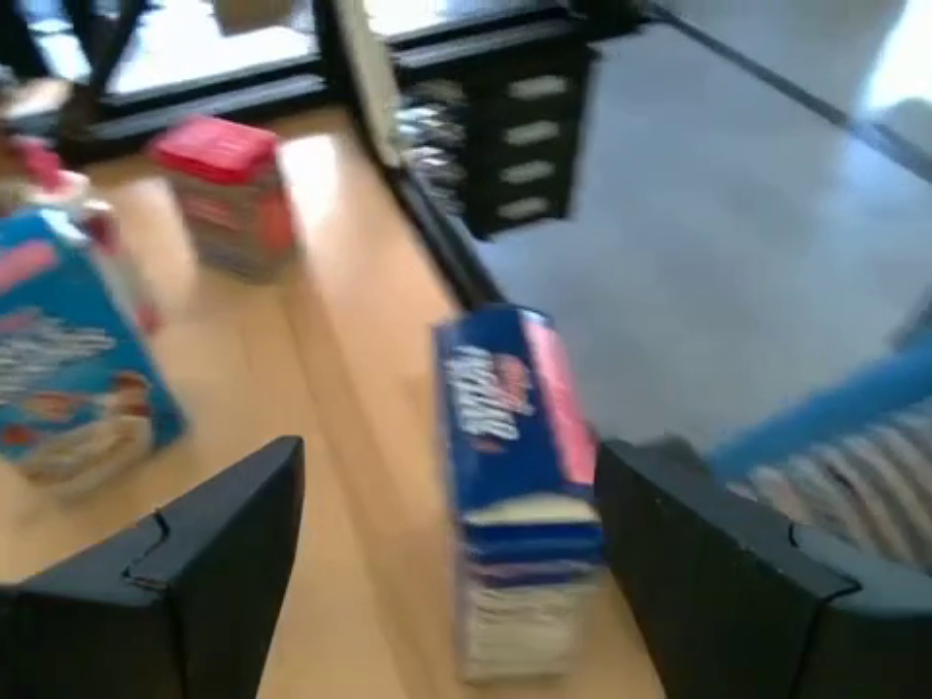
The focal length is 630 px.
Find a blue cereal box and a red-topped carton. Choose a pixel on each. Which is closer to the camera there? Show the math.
Blue cereal box: pixel (519, 484), depth ~ 15.2 cm
Red-topped carton: pixel (226, 191), depth ~ 34.7 cm
Depths: 15.2 < 34.7
Closer to the camera: blue cereal box
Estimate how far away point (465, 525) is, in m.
0.153
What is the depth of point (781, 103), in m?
2.017
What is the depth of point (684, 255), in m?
1.571
